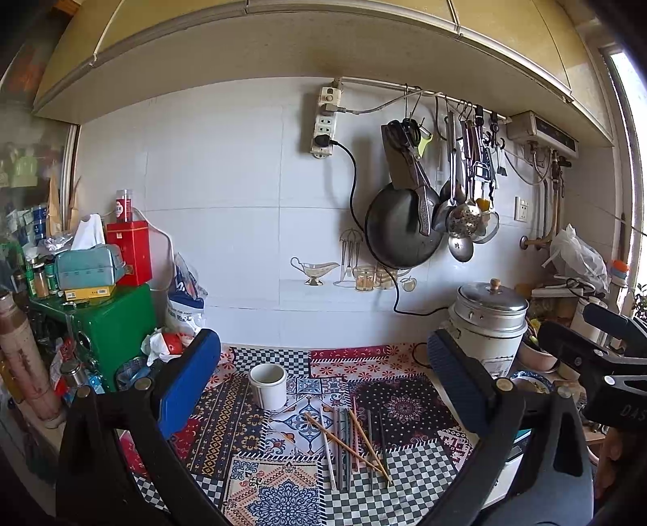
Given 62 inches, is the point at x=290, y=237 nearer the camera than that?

yes

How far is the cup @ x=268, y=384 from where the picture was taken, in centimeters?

49.5

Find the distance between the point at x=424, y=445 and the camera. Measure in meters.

0.402

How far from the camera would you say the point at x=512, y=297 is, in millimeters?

549

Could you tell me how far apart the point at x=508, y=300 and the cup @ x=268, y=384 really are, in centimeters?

64.6

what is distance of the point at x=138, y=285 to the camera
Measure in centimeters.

58.4

